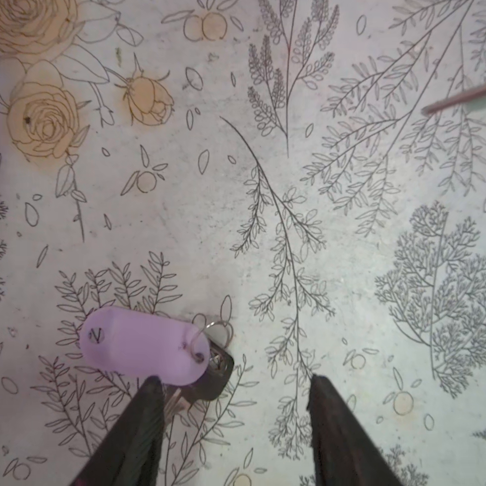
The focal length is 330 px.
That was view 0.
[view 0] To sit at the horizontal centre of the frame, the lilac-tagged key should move right.
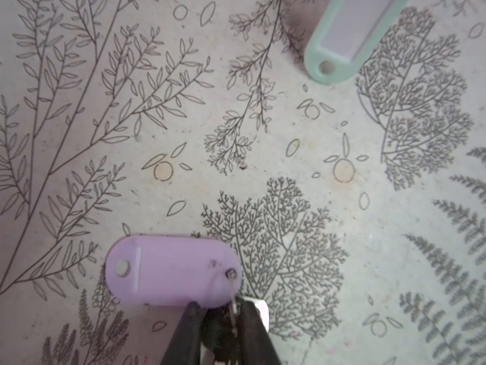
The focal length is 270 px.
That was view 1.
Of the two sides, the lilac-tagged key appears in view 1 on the left.
